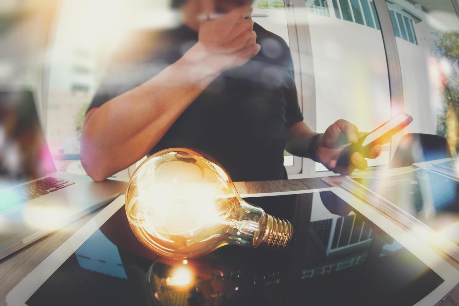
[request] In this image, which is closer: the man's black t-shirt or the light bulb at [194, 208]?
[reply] the light bulb
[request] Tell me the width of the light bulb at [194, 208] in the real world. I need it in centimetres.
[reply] 8.9 cm
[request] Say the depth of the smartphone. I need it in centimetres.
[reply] 35.3 cm
